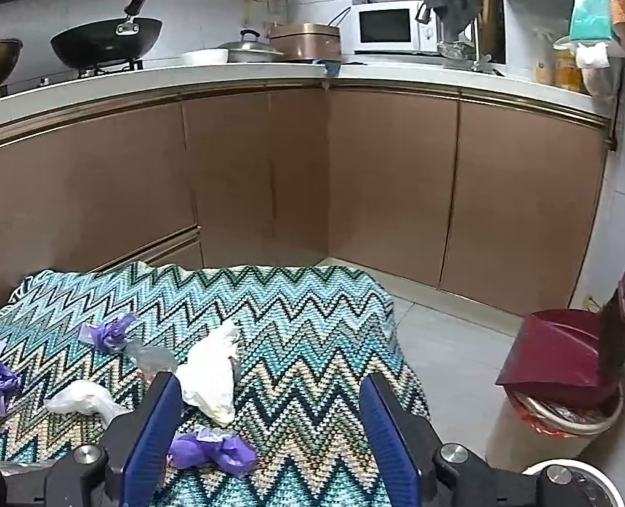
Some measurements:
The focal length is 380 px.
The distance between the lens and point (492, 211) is 104.8 cm.
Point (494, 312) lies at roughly 115.2 cm from the camera.
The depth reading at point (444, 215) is 114.5 cm.
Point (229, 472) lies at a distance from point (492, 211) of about 103.8 cm.
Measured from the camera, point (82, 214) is 62.1 cm away.
